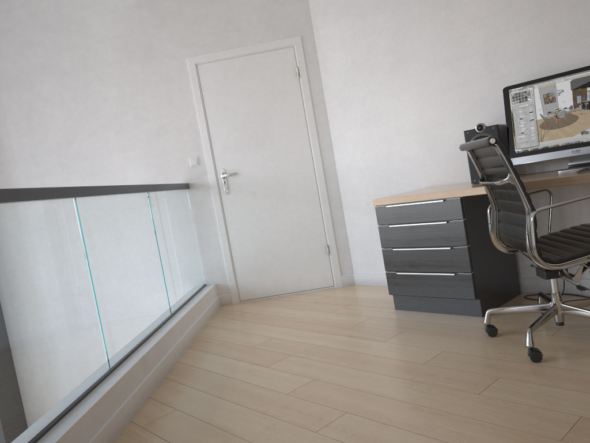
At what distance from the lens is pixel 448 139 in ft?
11.5

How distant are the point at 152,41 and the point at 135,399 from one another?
305 centimetres

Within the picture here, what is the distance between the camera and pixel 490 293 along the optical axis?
3.01m

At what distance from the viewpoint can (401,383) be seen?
223cm

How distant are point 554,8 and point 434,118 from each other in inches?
38.0

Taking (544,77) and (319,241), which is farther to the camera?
(319,241)

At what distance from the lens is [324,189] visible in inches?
170

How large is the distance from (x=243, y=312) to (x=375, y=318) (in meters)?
1.22

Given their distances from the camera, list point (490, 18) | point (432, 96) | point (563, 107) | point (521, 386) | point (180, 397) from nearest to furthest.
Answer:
point (521, 386)
point (180, 397)
point (563, 107)
point (490, 18)
point (432, 96)

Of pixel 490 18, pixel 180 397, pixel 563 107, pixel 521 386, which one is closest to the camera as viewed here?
pixel 521 386

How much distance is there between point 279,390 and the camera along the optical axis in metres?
2.39

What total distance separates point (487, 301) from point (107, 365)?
2.10m

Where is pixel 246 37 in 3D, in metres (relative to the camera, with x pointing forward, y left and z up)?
(4.27, 0.40, 1.53)

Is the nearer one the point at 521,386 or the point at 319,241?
the point at 521,386

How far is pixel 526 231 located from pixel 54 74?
3.97 meters

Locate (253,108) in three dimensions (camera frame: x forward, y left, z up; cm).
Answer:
(431, 35, 95)

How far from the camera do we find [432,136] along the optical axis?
3.59 meters

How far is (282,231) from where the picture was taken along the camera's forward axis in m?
4.38

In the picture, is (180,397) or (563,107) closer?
(180,397)

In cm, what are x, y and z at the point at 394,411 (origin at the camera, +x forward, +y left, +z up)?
(199, -39, -74)

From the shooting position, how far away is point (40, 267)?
2.02 meters

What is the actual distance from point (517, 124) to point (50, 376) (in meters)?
2.71

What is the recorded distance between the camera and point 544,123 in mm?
2868
